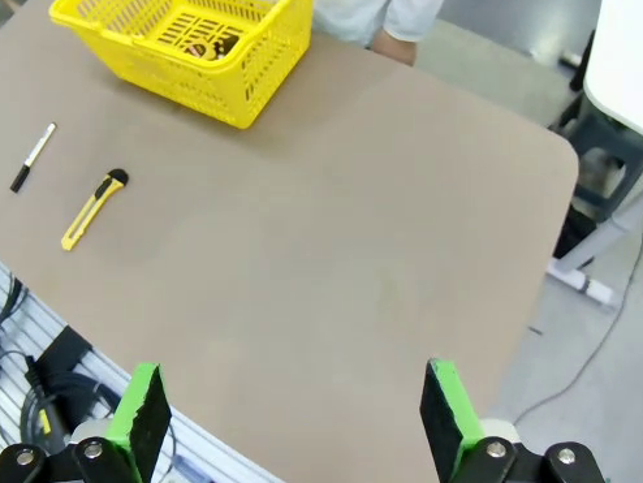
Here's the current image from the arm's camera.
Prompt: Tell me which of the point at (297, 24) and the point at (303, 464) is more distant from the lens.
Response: The point at (297, 24) is further away.

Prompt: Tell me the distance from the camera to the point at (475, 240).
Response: Around 59.2 cm.

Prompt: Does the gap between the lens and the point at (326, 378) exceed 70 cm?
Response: No

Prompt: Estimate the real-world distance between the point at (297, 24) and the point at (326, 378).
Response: Best guess: 46.3 cm.

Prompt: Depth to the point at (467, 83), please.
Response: The point at (467, 83) sits about 178.5 cm away.

